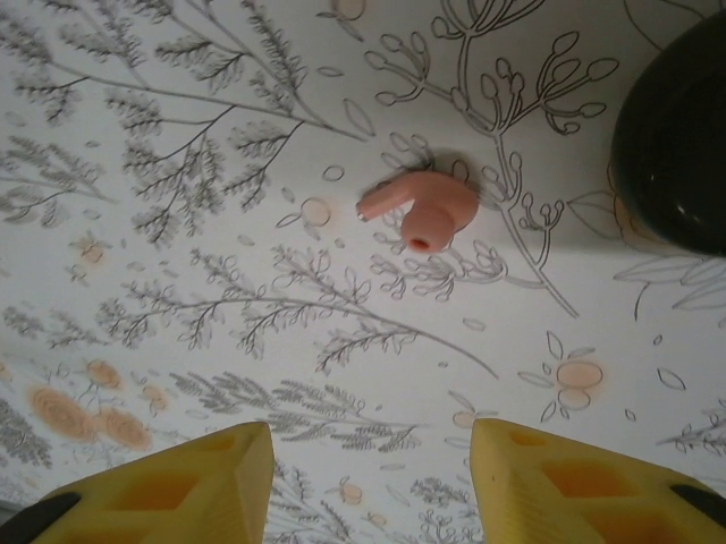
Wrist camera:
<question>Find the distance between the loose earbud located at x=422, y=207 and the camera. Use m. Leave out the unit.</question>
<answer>0.106</answer>
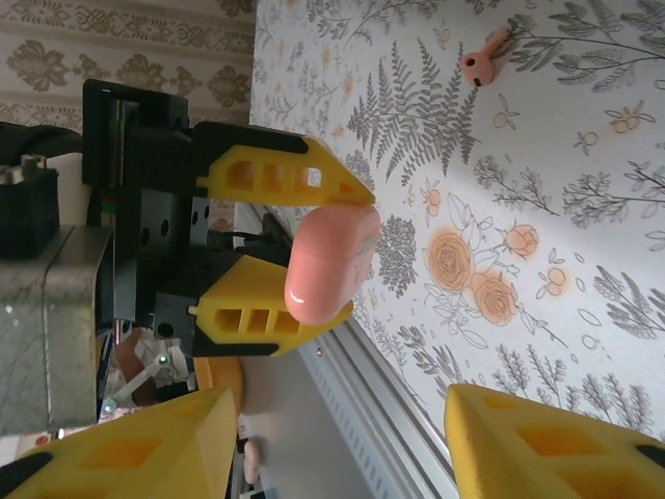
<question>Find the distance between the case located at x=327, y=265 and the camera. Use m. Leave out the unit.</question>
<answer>0.133</answer>
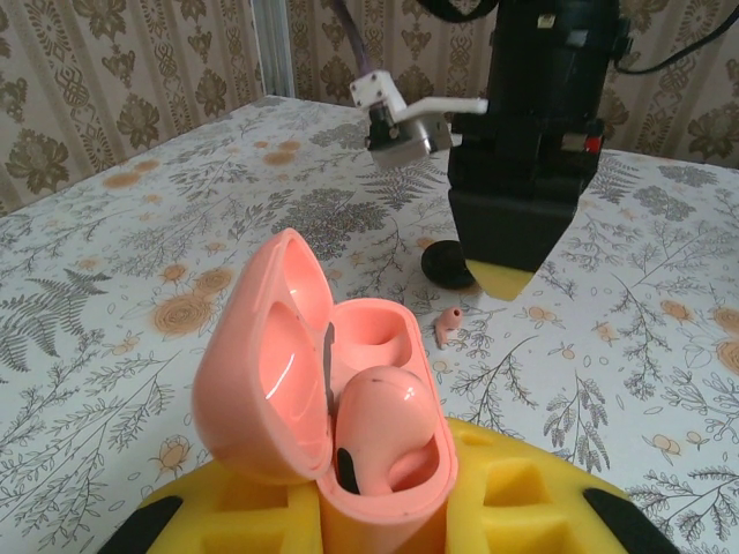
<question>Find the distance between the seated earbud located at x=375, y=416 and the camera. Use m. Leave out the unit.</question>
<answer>0.062</answer>
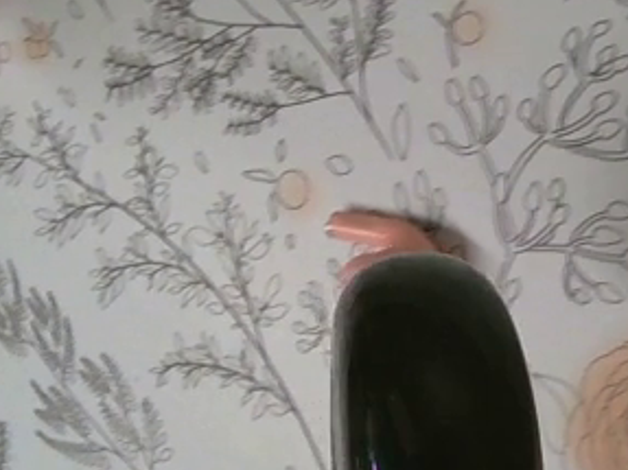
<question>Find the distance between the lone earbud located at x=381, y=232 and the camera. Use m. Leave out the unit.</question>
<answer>0.180</answer>
